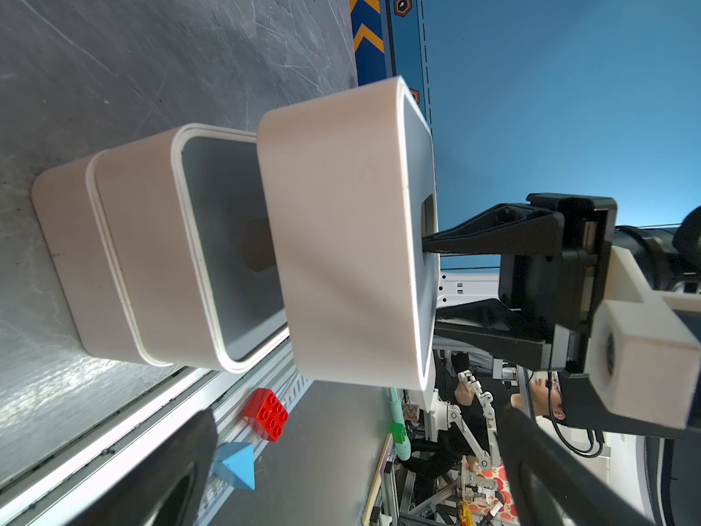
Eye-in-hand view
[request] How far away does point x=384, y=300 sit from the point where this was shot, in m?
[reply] Roughly 0.117 metres.
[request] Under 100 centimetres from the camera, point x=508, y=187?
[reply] Yes.
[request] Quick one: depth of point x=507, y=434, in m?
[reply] Roughly 0.092 metres.
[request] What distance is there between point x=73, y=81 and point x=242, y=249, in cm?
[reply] Roughly 16.2 centimetres.
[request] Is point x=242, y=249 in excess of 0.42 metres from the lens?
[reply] No.
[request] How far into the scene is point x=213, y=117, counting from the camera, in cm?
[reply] Roughly 30.0 centimetres.
